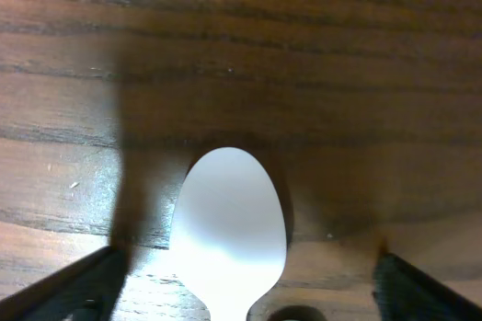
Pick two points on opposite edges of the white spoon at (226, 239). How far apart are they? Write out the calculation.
True size ≈ 3.4 cm
Edges: (170, 239), (285, 239)
Size in pixels = 285 - 170 = 115 px
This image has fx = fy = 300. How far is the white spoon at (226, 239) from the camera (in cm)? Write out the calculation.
Depth = focal length · true size / size in pixels = 300 · 3.4 / 115 = 8.9 cm
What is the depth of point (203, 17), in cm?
6.9
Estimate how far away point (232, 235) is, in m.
0.09
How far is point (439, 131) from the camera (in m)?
0.08
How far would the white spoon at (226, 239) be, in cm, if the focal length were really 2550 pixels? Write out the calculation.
Depth = focal length · true size / size in pixels = 2550 · 3.4 / 115 = 75.4 cm
